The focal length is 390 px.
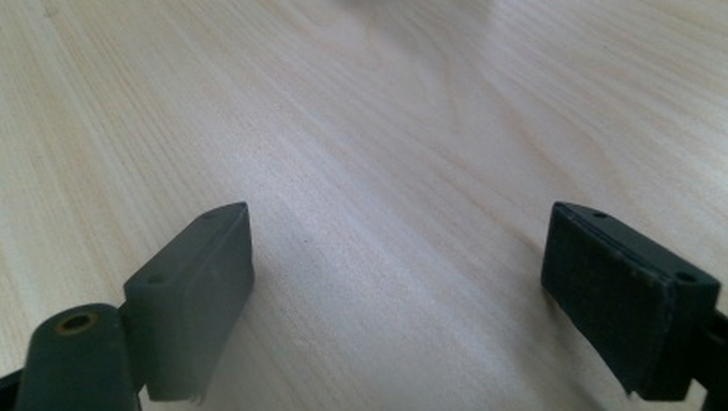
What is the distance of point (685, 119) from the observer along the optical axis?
0.130 meters

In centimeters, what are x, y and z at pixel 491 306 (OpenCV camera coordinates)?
(3.3, 2.6, 10.1)

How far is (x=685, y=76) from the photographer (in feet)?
0.457

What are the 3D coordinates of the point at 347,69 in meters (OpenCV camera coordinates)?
(-0.006, -0.050, 0.143)

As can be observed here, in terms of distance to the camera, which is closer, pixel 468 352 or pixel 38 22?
pixel 468 352

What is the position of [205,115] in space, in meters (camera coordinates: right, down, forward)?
(-0.054, -0.031, 0.133)

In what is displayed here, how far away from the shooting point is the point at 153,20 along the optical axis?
158 millimetres

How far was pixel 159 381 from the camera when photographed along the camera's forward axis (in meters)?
0.064

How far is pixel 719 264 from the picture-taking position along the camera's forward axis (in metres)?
0.105

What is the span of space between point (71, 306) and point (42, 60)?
10.4 cm

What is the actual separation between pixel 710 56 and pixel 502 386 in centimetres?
14.8

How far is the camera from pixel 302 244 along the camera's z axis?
0.110 meters

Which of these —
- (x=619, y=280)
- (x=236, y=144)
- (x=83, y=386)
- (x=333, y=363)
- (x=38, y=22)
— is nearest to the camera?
(x=83, y=386)

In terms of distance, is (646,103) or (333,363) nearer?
(333,363)

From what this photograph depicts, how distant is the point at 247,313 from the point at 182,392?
3.6 centimetres

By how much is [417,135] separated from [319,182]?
0.036 m

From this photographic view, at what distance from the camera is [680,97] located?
0.134 meters

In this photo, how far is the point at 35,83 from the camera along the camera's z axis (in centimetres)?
14.1

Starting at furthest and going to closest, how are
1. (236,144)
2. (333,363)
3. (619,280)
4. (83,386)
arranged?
1. (236,144)
2. (333,363)
3. (619,280)
4. (83,386)

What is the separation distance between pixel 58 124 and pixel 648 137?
0.648ft

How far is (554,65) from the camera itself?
14.3cm

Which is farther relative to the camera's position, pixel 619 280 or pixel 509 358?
pixel 509 358

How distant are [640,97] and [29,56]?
8.90 inches
